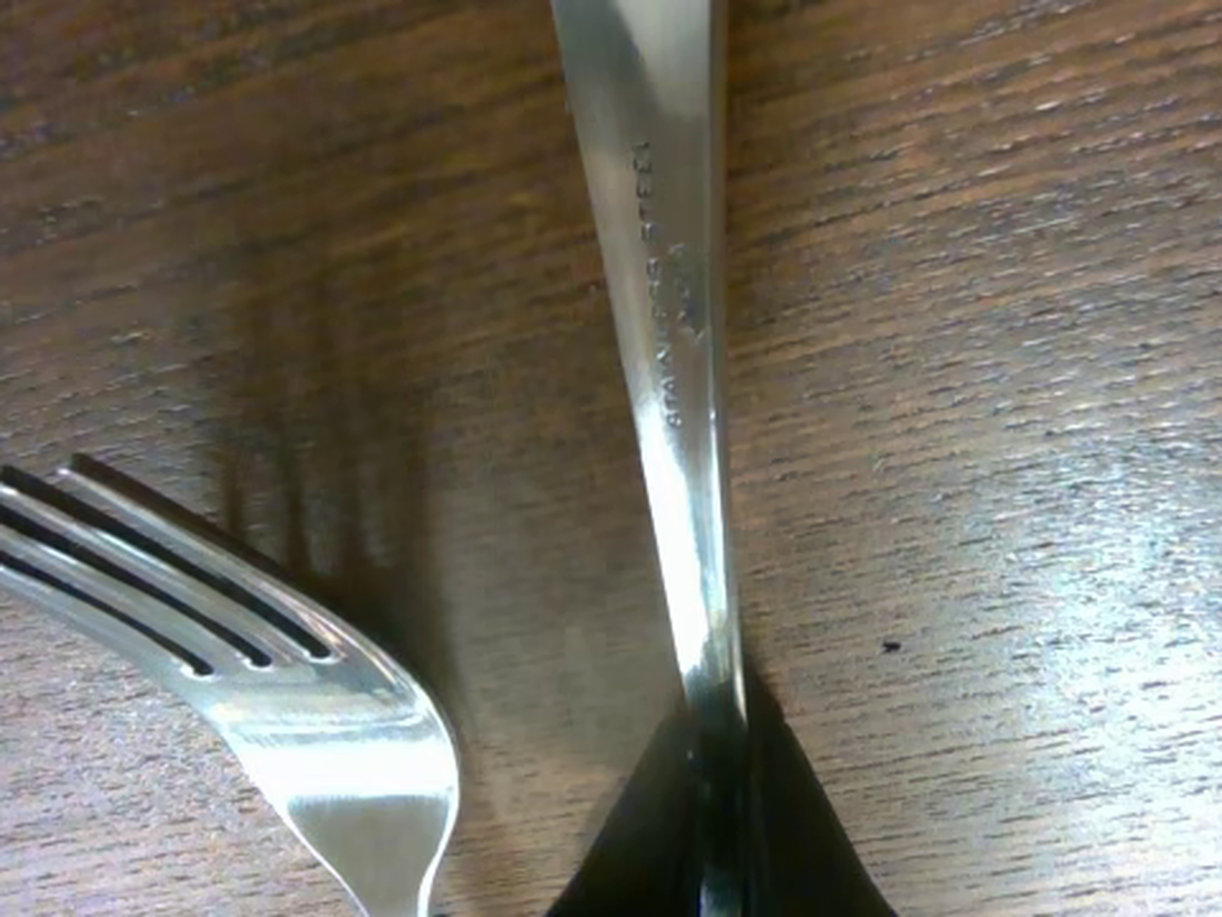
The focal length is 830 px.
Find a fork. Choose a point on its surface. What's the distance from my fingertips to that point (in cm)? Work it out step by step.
Where the fingertips would meet: pixel (718, 758), depth ≈ 9.5 cm
Fork: pixel (85, 543), depth ≈ 8.2 cm
Ahead = object depth - fingertip depth = 8.2 - 9.5 = -1.3 cm
Right of the fingertips ≈ -6.3 cm
Down from the fingertips ≈ -2.6 cm
Total distance = √(ahead² + right² + down²) = √((-1.3)² + (-6.3)² + (-2.6)²) = 6.9 cm
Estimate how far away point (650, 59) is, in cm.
6.4
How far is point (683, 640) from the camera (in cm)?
8.9
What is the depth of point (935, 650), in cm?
8.9
